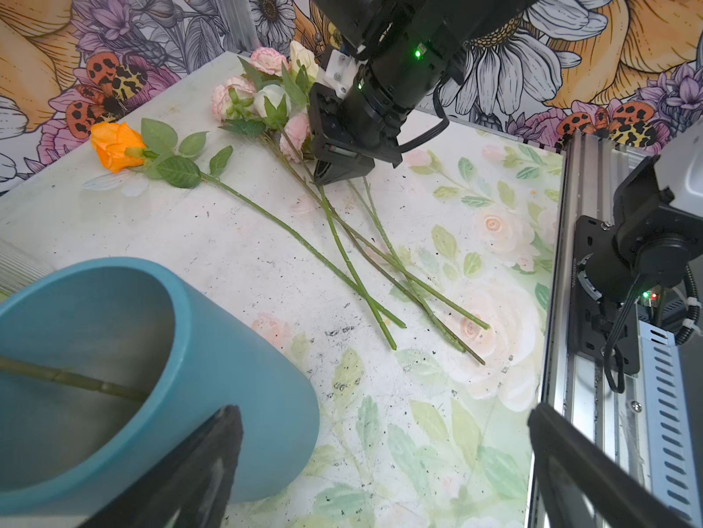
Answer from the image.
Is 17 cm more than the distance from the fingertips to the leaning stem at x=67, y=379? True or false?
true
